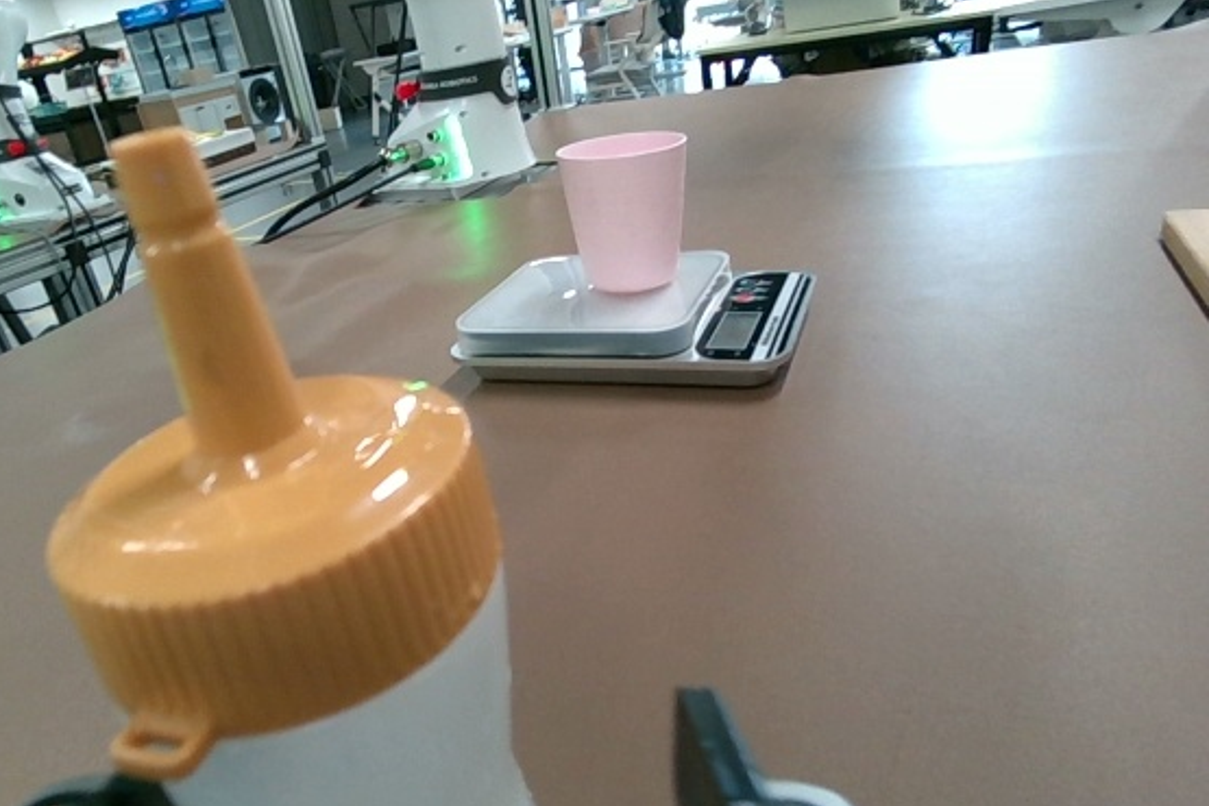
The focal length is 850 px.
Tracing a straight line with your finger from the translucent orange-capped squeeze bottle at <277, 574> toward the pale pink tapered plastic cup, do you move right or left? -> Right
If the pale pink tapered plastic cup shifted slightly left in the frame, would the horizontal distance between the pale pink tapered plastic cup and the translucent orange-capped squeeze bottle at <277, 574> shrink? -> Yes
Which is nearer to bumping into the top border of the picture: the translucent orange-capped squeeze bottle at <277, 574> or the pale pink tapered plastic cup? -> The pale pink tapered plastic cup
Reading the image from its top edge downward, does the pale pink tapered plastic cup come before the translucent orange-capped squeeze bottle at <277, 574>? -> Yes
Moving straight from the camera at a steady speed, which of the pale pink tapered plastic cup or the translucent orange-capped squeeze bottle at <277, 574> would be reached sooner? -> The translucent orange-capped squeeze bottle
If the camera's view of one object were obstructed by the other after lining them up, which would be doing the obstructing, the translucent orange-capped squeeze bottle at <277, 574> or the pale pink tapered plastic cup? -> The translucent orange-capped squeeze bottle
